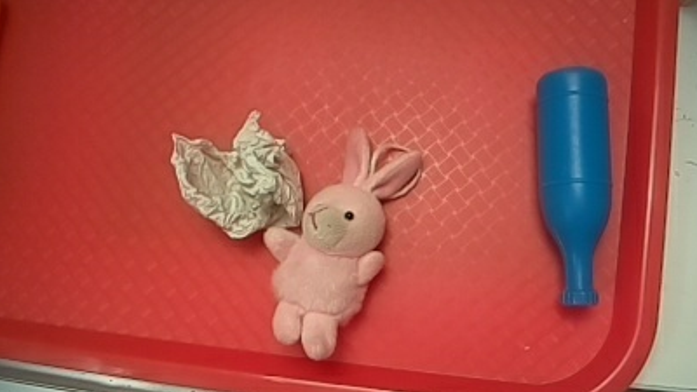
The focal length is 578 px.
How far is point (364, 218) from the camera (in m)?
0.256
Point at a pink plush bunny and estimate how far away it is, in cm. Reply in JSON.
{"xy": [335, 250], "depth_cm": 25.4}
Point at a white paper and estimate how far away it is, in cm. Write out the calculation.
Pixel: (239, 175)
Endpoints: (181, 196), (295, 163)
Span in the image = √((295 − 181)² + (196 − 163)²) = 119 px
Physical span ≈ 5.2 cm
Distance from the camera = focal length × physical span ÷ span in the image = 578 × 5.2 ÷ 119 = 25.3 cm
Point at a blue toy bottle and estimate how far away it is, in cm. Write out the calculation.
Pixel: (573, 175)
Endpoints: (573, 67), (573, 307)
Span in the image = 307 − 67 = 240 px
Physical span ≈ 11.0 cm
Distance from the camera = focal length × physical span ÷ span in the image = 578 × 11.0 ÷ 240 = 26.5 cm
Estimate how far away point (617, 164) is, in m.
0.281
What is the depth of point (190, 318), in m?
0.284
